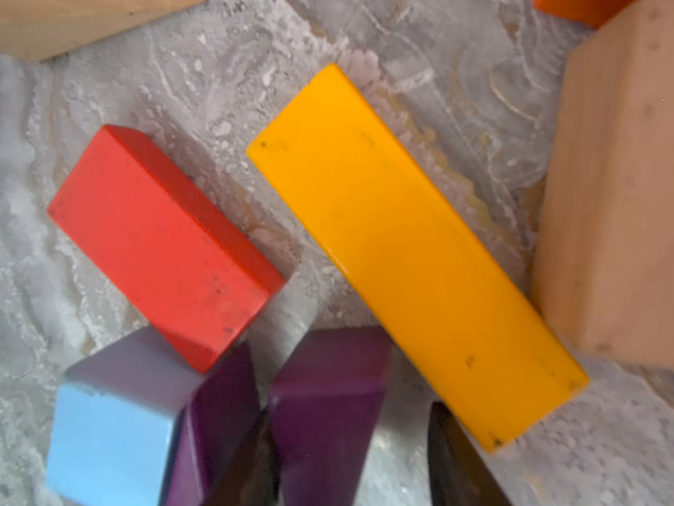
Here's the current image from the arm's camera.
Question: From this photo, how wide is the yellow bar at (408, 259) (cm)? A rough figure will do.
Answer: 3 cm

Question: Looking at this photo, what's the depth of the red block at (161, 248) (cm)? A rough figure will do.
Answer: 9 cm

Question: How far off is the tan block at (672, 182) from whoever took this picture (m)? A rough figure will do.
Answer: 0.06 m

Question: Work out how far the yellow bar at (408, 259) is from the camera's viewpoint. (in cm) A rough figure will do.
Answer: 8 cm

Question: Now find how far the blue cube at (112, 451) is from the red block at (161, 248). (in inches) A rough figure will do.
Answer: 2 in

